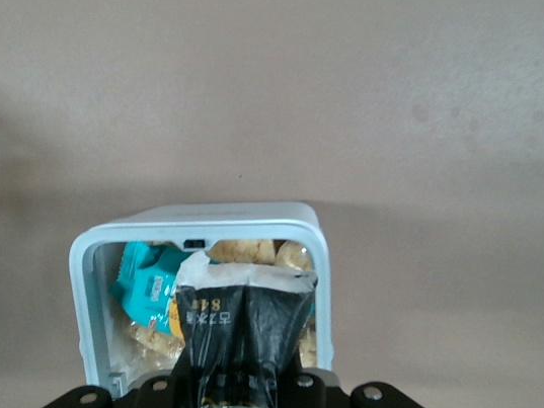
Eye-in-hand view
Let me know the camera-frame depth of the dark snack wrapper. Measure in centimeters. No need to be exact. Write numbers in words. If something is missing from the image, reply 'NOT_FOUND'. Twelve centimetres
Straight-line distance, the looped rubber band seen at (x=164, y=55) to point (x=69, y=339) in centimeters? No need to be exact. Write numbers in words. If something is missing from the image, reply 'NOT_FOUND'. NOT_FOUND
